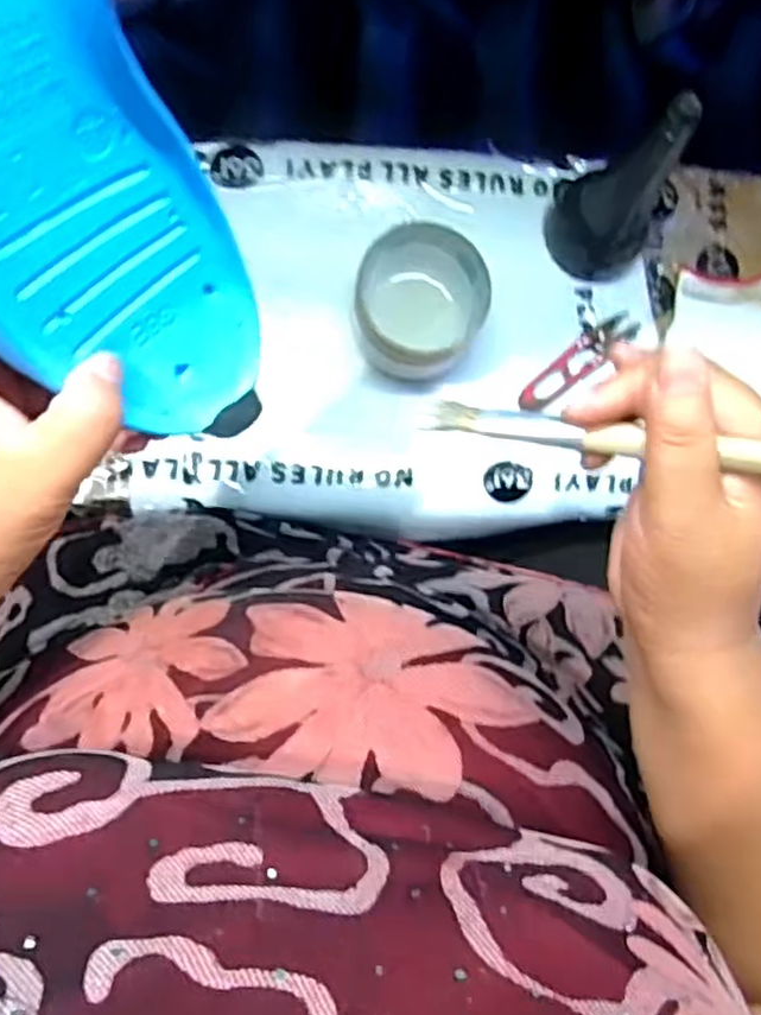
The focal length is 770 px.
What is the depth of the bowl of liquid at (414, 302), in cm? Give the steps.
Endpoints: (422, 221), (422, 383)
True size ≈ 10.3 cm
Size in the image = 383 − 221 = 162 px
Distance from the camera = focal length × true size ÷ size in the image = 770 × 10.3 ÷ 162 = 49.0 cm
